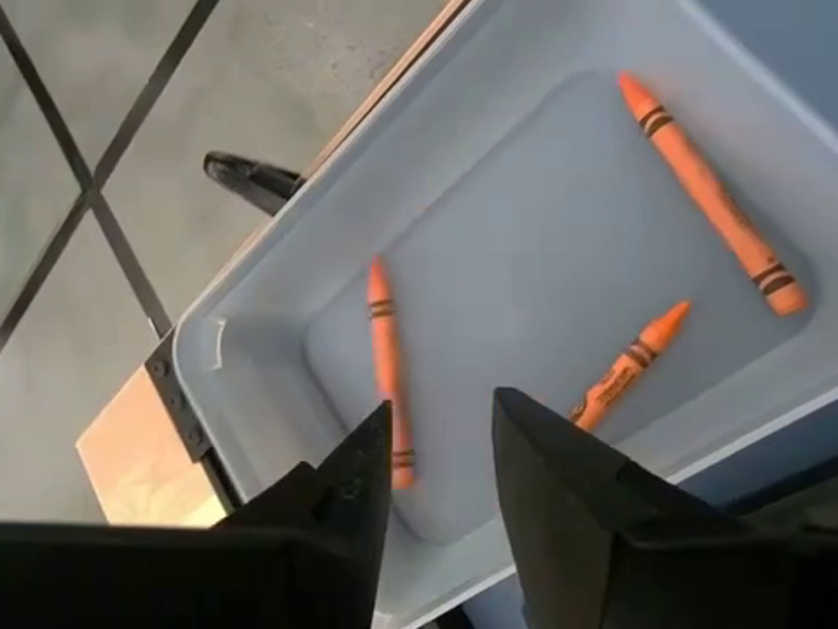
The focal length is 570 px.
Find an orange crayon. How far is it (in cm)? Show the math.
Pixel: (777, 285)
Opposite edges: (621, 73), (795, 309)
Size in pixels = sqrt((795 - 621)**2 + (309 - 73)**2) = 293 px
True size ~ 9.2 cm
Depth = focal length * true size / size in pixels = 570 * 9.2 / 293 = 17.9 cm
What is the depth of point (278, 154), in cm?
136.7
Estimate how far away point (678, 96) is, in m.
0.183
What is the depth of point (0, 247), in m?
2.075
